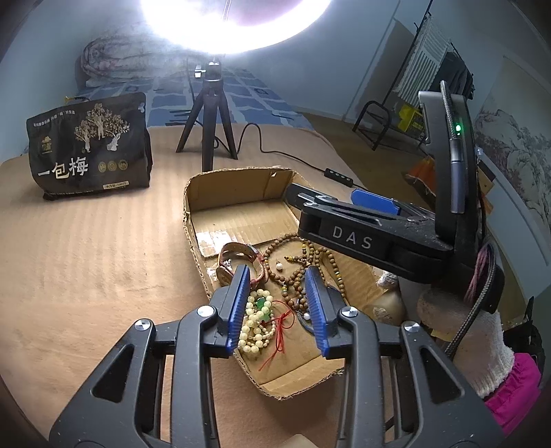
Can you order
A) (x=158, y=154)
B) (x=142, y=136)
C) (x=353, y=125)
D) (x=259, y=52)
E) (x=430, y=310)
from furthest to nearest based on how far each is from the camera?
(x=353, y=125) > (x=259, y=52) > (x=158, y=154) > (x=142, y=136) > (x=430, y=310)

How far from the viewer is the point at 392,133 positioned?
212.0 centimetres

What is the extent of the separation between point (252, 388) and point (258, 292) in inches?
4.36

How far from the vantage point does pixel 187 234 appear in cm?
19.4

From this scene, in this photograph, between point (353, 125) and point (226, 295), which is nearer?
point (226, 295)

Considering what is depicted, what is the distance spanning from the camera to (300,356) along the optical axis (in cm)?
19.5

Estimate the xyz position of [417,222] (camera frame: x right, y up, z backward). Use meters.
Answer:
(0.089, -0.003, -0.113)

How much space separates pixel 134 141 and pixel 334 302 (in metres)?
0.310

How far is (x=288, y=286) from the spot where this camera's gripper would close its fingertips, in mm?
132

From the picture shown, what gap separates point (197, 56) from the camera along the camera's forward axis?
733 mm

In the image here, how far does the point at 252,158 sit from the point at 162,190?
0.199m

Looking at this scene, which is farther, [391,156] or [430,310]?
[391,156]

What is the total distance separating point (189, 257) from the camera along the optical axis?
24.5 cm

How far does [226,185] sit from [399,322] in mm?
258

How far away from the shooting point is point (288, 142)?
52.0 centimetres

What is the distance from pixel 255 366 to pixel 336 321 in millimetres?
151

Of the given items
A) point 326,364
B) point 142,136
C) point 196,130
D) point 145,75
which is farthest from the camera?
point 145,75

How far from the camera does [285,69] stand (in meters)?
1.405

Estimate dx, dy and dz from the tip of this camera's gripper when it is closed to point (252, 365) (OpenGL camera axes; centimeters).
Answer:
(-2.4, -11.4, -4.6)

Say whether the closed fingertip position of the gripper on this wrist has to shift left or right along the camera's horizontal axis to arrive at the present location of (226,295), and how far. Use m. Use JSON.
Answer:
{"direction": "left", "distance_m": 0.023}

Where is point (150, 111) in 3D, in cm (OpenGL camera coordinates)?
(-37.2, 31.5, -49.3)

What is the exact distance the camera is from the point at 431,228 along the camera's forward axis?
0.100 meters

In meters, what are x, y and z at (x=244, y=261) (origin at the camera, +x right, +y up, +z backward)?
(-0.039, -0.055, -0.260)

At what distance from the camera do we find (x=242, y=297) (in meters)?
0.097

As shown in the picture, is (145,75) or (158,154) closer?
(158,154)

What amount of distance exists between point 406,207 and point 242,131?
1.452ft

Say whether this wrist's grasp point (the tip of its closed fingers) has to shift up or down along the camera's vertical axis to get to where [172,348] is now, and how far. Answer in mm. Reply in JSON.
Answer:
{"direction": "down", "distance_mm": 18}
